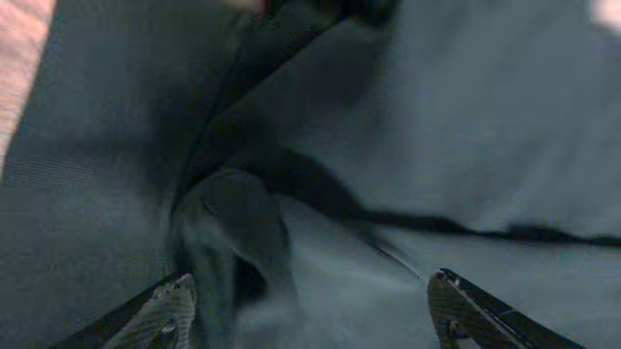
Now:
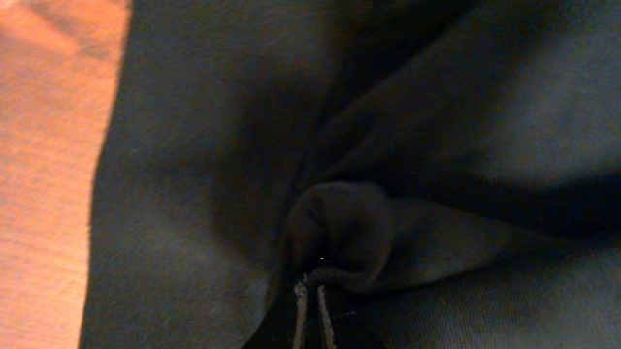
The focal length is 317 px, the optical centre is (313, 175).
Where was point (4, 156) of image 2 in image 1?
out of view
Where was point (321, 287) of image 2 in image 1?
on the gripper
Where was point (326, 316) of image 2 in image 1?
on the gripper
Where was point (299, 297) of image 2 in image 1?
on the gripper
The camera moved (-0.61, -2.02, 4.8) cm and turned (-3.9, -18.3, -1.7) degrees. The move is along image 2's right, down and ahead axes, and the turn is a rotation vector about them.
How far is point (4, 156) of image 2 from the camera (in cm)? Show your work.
In image 1: out of view, so can't triangulate
Depth ~ 10.8 cm
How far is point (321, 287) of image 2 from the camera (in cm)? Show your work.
In image 1: it moves with the camera, so can't triangulate
Depth ~ 7.9 cm
